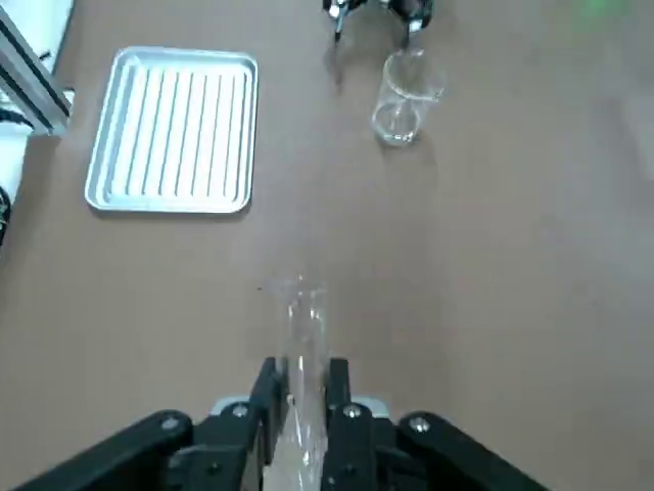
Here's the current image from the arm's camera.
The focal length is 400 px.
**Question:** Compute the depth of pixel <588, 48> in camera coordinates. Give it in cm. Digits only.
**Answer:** 68.1

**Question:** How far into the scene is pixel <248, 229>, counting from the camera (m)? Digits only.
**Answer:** 0.496

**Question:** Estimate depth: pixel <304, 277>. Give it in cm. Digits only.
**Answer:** 48.2

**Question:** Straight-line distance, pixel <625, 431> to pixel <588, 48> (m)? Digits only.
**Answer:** 0.612

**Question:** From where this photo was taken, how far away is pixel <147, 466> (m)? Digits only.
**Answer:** 0.095

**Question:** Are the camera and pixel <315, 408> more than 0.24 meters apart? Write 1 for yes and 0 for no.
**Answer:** 0

